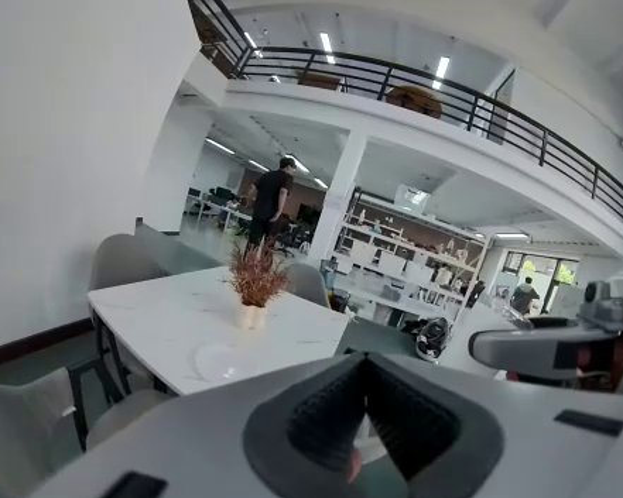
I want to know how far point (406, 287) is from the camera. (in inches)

About 107 inches

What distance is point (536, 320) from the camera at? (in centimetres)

About 13 centimetres

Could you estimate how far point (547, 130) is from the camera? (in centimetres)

About 174 centimetres

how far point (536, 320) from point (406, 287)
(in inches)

About 112 inches

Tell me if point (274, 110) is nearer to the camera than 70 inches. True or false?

False

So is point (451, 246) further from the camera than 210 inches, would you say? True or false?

False

